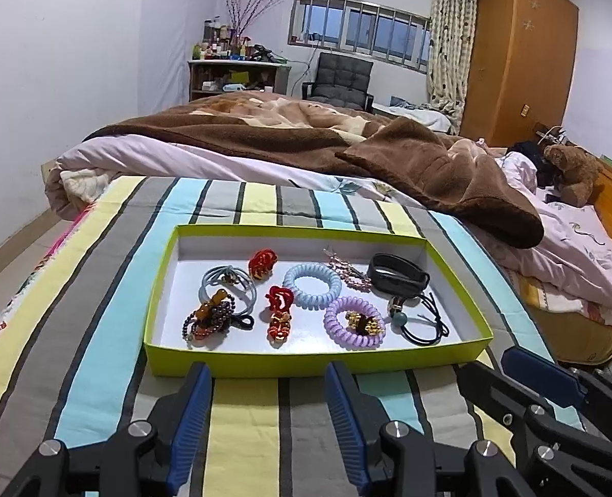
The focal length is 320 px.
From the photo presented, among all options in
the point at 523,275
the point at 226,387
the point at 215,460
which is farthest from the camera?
the point at 523,275

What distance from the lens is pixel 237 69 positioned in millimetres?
2272

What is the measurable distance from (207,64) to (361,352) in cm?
268.9

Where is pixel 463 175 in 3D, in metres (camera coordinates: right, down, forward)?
(0.370, -0.178, 0.657)

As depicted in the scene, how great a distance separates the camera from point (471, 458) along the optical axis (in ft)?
0.199

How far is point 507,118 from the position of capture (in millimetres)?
1624

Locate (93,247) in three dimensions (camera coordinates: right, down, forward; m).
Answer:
(-0.227, -0.007, 0.282)

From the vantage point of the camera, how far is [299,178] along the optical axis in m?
0.614

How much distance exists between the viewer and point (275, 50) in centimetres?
233.1

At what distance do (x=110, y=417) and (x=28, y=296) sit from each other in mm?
159

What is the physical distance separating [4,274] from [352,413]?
1.416 m

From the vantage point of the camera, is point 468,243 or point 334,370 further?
point 468,243

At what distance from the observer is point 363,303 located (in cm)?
27.2

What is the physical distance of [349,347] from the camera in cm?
23.7

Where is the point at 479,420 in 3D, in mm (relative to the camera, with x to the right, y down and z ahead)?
(145, 130, 196)

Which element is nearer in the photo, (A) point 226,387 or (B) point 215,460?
(B) point 215,460

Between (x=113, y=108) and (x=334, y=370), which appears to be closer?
(x=334, y=370)

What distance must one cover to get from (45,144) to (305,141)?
3.732ft

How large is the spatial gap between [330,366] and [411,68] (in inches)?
114.31

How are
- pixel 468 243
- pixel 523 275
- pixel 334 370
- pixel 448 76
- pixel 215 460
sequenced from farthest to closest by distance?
pixel 448 76 → pixel 523 275 → pixel 468 243 → pixel 215 460 → pixel 334 370

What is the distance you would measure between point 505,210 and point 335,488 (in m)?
0.617

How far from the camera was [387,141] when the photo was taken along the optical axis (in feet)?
2.672

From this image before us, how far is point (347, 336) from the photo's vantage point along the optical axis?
23.7 cm
